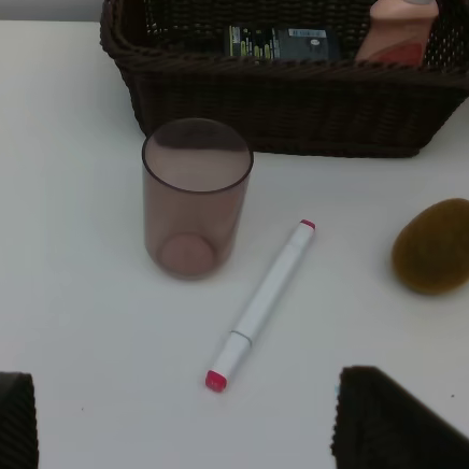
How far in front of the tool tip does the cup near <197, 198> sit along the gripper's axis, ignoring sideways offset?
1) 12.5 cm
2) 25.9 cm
2)
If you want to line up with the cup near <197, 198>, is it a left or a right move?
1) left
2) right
2)
